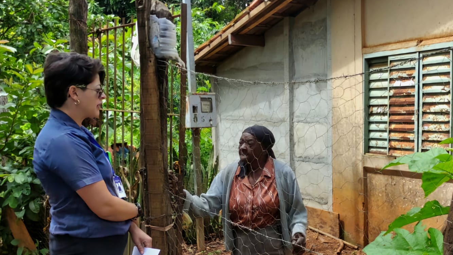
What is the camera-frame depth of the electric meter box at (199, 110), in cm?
428.5
